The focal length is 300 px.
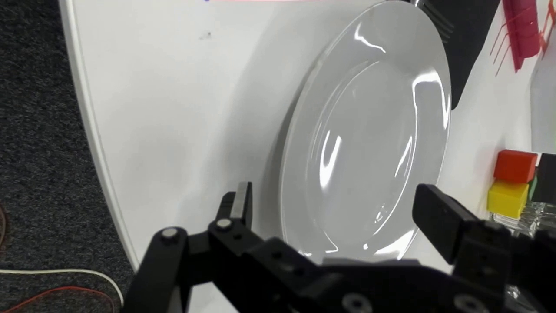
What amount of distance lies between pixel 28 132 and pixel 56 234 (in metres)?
0.27

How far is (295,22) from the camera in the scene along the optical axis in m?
0.18

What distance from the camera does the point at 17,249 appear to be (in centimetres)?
71.4

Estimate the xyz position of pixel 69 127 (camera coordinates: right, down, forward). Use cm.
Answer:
(-50.1, -7.0, 73.0)

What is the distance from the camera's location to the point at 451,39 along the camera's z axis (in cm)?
32.1

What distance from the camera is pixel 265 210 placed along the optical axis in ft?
0.66

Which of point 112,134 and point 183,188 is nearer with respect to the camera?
point 112,134

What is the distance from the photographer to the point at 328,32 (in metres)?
0.20

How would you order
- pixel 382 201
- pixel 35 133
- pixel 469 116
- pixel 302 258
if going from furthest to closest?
pixel 35 133, pixel 469 116, pixel 382 201, pixel 302 258

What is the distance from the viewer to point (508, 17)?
1.413ft

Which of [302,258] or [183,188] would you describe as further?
[183,188]

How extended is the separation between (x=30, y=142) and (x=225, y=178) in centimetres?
74.1

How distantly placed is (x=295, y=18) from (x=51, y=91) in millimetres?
736

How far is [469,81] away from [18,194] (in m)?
0.92

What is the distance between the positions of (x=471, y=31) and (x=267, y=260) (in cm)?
39.2

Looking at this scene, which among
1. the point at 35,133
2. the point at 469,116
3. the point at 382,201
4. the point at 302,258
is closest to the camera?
the point at 302,258

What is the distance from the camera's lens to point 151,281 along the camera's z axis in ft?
0.27

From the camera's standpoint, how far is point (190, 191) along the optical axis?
16.3cm

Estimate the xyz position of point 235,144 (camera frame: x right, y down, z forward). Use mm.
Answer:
(-22, -7, 175)

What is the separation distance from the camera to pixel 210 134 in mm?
164

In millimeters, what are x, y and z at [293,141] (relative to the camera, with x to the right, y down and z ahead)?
(12, -9, 182)

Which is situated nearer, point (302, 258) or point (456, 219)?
point (302, 258)
